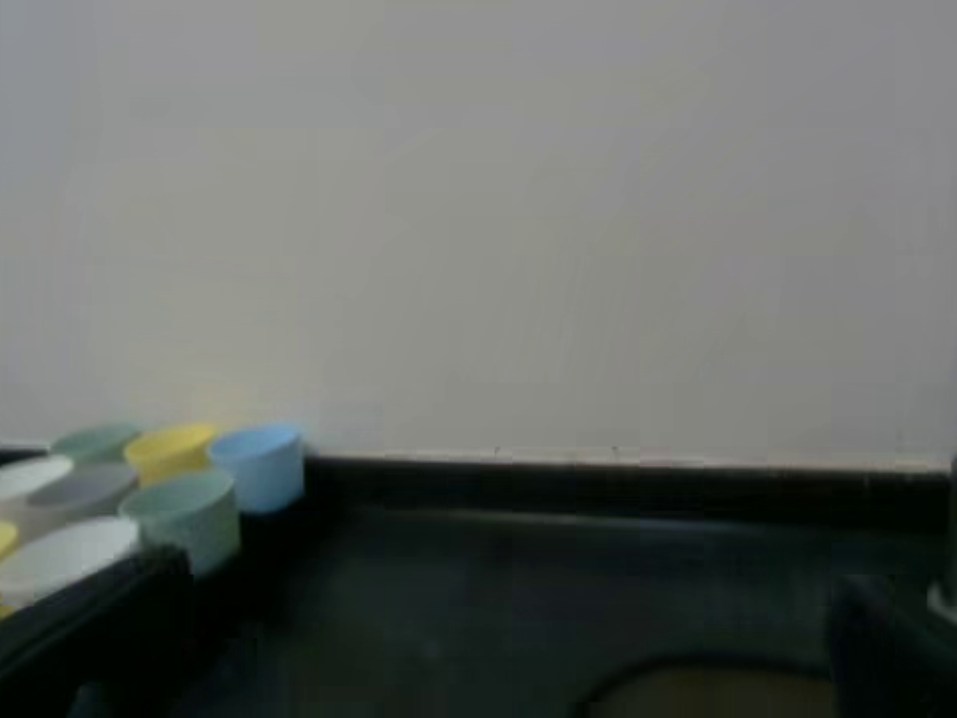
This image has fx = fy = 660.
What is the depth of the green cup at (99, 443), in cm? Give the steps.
Physical span ≈ 7.6 cm
Opposite edges: (50, 447), (128, 441)
Span in pixels = √((128 − 50)² + (447 − 441)²) = 78 px
Distance = focal length × physical span ÷ span in pixels = 660 × 7.6 ÷ 78 = 64.3 cm
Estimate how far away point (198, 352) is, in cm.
63.0
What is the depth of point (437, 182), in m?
0.518
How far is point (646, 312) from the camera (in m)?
0.500
